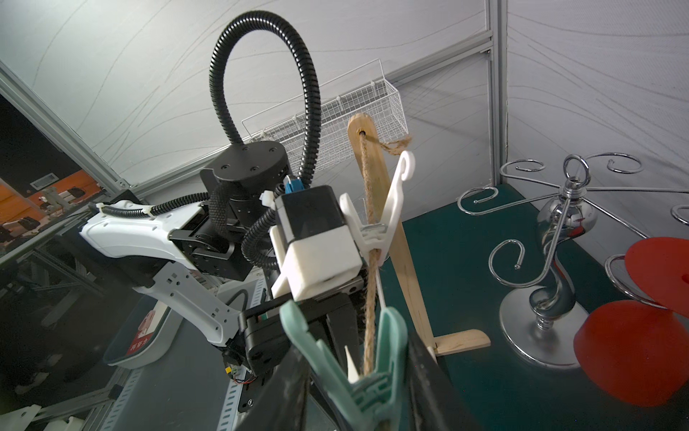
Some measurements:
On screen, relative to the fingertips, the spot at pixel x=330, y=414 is lower.
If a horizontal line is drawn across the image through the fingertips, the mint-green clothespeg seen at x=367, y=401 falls below it.
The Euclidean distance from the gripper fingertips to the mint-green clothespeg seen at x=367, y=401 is 0.022 m.
